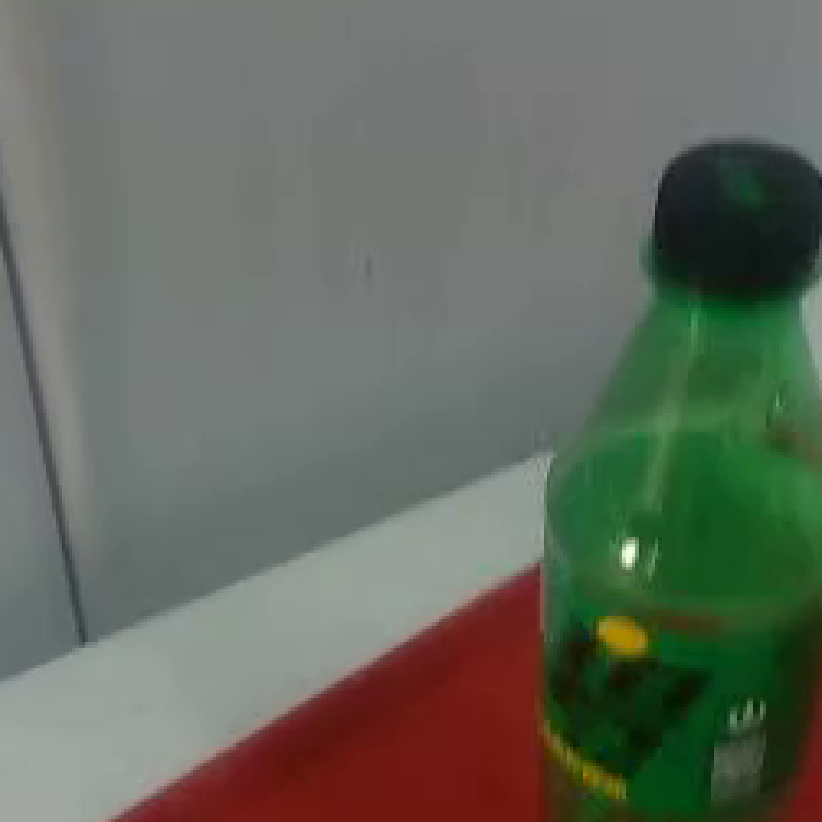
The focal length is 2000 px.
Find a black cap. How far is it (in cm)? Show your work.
Pixel: (738, 207)
Edge pixels: (738, 142), (738, 299)
Size in pixels = 299 − 142 = 157 px
Physical size ≈ 2.9 cm
Depth = focal length × physical size / size in pixels = 2000 × 2.9 / 157 = 36.9 cm
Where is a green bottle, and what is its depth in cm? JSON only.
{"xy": [702, 502], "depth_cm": 38.8}
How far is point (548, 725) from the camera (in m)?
0.45
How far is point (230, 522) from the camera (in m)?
0.66
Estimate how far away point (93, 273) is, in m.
0.56
